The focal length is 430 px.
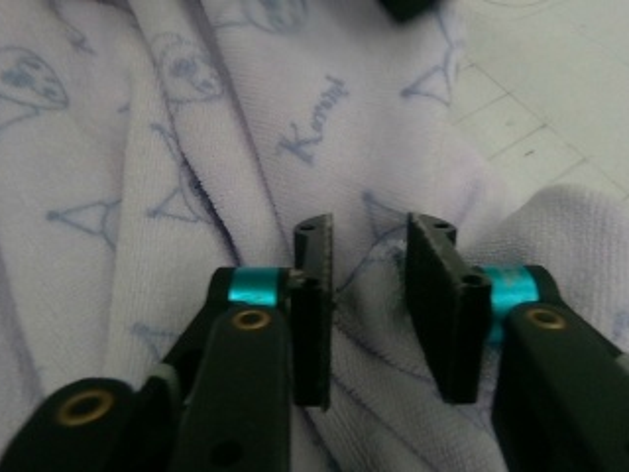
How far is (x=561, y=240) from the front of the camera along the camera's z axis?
91mm

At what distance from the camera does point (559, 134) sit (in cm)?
15.9

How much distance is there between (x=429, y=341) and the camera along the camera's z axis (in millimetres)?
85

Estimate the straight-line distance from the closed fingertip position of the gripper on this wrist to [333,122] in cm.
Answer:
4.4

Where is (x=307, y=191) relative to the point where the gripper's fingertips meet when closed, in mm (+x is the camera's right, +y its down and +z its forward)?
(-14, -19, 10)

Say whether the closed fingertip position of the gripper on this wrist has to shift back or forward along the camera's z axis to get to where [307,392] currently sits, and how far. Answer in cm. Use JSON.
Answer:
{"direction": "back", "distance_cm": 3.3}

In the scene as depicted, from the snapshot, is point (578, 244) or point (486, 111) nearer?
point (578, 244)

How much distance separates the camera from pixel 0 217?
0.125m

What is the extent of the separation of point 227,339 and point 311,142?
0.247 feet

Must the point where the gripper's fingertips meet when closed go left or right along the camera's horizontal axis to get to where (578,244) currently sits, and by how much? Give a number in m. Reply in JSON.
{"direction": "right", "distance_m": 0.045}

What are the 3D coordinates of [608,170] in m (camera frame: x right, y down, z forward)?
(0.107, -0.024, 0.151)

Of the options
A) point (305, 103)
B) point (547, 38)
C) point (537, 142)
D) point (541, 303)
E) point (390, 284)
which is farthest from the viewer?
point (547, 38)

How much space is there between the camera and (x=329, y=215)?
11.2cm

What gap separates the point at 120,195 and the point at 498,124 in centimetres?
13.6

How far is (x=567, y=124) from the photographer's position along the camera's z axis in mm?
162

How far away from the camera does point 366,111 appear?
5.18 inches

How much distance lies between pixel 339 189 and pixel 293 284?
5.1 centimetres

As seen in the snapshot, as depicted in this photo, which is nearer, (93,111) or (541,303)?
(541,303)

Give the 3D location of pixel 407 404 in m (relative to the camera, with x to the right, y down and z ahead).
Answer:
(0.020, 0.036, 0.091)

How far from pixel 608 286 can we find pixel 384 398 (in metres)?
0.052

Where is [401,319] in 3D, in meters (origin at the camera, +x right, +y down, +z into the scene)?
(0.020, 0.019, 0.098)

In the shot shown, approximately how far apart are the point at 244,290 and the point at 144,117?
0.093 meters

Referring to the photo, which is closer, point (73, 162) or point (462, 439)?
point (462, 439)

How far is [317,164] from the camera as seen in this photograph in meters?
0.124

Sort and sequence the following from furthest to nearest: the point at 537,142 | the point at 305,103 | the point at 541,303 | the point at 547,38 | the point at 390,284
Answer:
the point at 547,38 > the point at 537,142 > the point at 305,103 > the point at 390,284 > the point at 541,303

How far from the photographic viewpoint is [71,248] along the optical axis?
12.1cm

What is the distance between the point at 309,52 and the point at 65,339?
0.343ft
